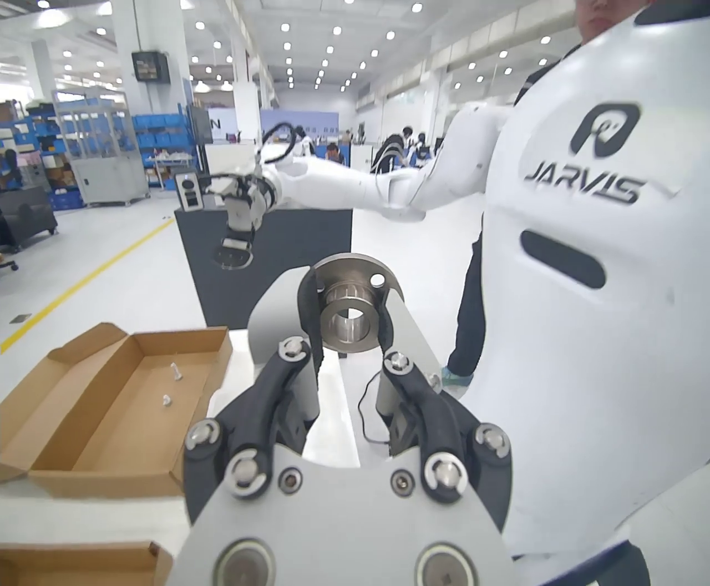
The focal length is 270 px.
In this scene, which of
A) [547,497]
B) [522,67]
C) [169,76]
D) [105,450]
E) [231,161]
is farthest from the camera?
[522,67]

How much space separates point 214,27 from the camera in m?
5.18

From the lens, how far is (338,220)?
1176 millimetres

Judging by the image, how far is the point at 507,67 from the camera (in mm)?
5321

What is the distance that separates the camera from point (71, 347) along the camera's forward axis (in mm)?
577

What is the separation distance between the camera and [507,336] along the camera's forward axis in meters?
0.25

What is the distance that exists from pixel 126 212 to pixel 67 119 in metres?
1.82

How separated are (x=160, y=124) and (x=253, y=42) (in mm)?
2916

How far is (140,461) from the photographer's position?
1.330 ft

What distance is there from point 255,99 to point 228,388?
738.6 cm

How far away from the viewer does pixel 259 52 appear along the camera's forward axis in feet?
18.72

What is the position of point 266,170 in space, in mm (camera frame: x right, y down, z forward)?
(-139, -221, 461)

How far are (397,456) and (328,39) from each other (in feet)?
26.29

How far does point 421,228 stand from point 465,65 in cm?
476.2

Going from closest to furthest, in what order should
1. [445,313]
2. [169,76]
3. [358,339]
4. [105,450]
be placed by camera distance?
[358,339], [105,450], [445,313], [169,76]

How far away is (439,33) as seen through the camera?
546.9cm

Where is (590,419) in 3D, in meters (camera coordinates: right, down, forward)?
(0.176, 0.088, 0.179)

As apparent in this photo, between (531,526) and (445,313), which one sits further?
(445,313)

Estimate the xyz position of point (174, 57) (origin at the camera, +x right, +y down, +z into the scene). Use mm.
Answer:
(-3105, -4318, 4446)

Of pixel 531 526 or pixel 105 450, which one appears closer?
pixel 531 526

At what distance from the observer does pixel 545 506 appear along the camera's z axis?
24.4 centimetres

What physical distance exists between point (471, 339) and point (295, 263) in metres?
0.90
